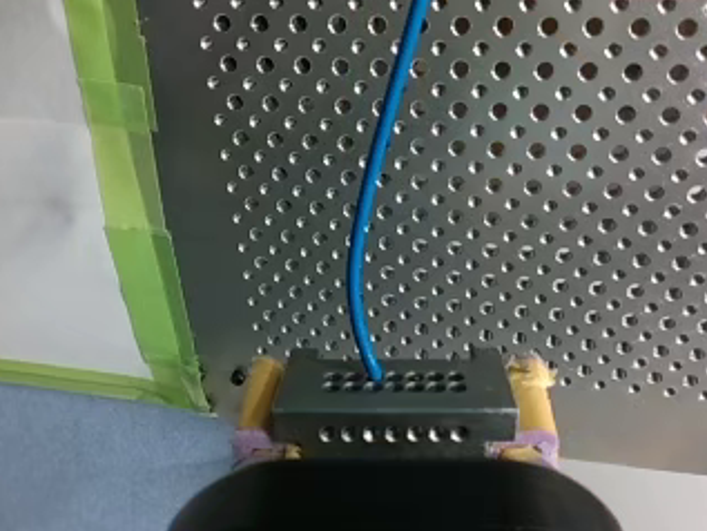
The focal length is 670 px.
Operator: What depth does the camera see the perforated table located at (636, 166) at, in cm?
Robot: 33.1 cm.
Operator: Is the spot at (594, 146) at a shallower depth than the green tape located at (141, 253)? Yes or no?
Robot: Yes.
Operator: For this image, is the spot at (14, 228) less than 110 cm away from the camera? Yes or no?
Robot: Yes.
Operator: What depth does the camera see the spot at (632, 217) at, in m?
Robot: 0.345 m.
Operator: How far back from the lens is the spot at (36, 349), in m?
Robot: 0.511 m.
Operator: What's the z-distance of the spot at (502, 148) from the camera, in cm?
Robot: 34.7 cm.
